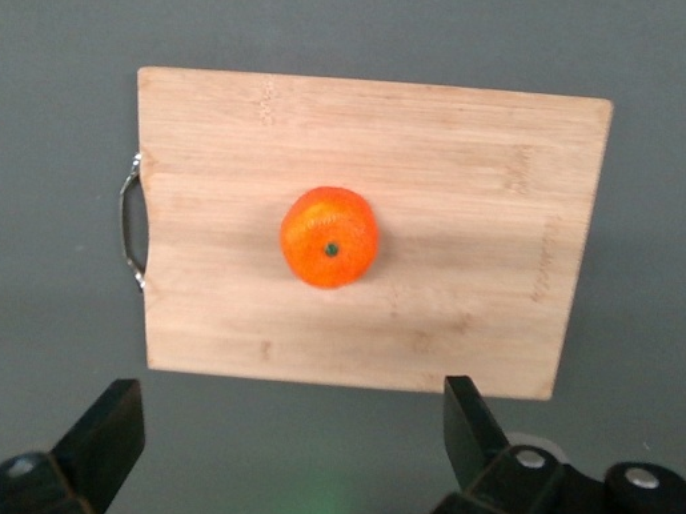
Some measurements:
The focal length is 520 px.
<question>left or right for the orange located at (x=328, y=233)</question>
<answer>Right</answer>
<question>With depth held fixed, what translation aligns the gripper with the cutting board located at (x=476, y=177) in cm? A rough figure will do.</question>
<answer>Right 12 centimeters; up 7 centimeters</answer>
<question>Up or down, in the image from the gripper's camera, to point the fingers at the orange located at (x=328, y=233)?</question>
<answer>Up</answer>
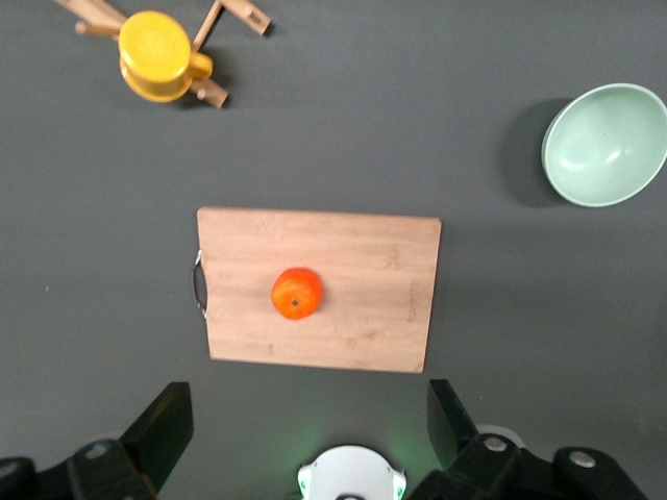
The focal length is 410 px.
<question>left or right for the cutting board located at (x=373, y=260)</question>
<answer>Right</answer>
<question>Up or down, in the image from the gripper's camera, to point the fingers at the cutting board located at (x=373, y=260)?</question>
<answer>Up</answer>
